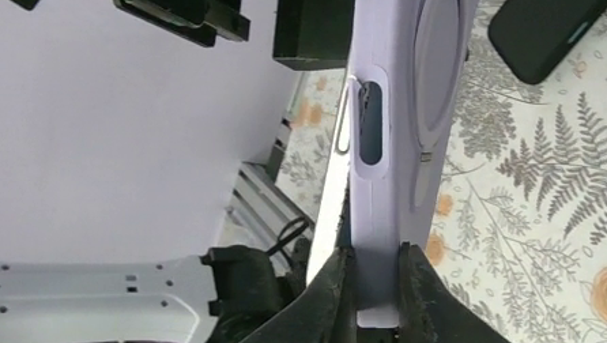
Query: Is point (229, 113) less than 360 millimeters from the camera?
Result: No
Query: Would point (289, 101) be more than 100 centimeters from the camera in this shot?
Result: No
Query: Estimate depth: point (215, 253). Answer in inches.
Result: 21.0 inches
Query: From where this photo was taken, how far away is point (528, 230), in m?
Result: 0.410 meters
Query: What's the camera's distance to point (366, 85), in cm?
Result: 14.3 centimeters
